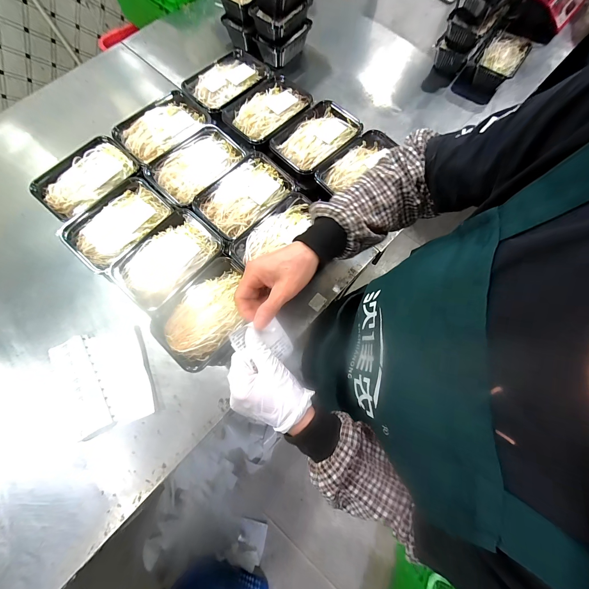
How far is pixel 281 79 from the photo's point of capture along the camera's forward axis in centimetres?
60.9

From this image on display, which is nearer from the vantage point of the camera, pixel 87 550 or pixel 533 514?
pixel 533 514

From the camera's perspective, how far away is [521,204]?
18.5 centimetres

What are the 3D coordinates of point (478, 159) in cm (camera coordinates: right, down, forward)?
(17.1, -12.6, 24.5)

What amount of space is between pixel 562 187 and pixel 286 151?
48.2 centimetres

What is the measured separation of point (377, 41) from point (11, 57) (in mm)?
2033

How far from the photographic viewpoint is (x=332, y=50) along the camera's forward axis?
100.6cm

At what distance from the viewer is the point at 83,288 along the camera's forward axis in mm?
658

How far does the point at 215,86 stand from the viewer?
590mm

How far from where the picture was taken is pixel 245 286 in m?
0.312

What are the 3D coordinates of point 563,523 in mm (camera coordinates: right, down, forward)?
(139, 118, 136)

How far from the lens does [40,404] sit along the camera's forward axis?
573 millimetres

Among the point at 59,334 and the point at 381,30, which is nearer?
the point at 59,334

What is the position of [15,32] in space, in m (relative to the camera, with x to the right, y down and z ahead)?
(-1.559, -1.461, 1.469)

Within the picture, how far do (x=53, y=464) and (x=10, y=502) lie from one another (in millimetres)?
107

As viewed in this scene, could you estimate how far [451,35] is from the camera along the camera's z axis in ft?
2.698

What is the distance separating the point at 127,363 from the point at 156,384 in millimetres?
86

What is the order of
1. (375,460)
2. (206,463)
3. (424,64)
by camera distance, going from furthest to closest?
(206,463) → (424,64) → (375,460)

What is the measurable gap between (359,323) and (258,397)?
0.156 metres

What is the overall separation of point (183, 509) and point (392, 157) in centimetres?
158.0

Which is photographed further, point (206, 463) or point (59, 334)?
point (206, 463)

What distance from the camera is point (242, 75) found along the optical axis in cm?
60.3

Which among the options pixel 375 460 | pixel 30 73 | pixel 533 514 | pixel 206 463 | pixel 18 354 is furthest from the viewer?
pixel 30 73
